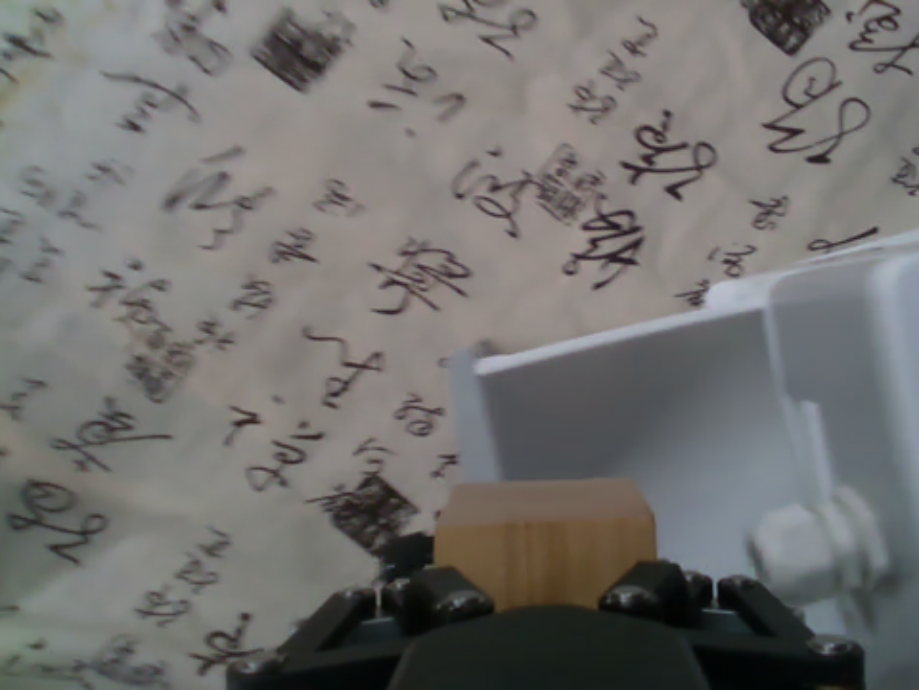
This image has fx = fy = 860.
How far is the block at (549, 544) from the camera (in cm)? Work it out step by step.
True span ~ 3.8 cm
Endpoints: (435, 548), (655, 542)
Span in pixels = sqrt((655 - 435)**2 + (548 - 542)**2) = 220 px
Distance from the camera = focal length * true span / span in pixels = 860 * 3.8 / 220 = 14.9 cm
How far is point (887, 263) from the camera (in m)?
0.250
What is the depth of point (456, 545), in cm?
14.9
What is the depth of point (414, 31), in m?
0.403
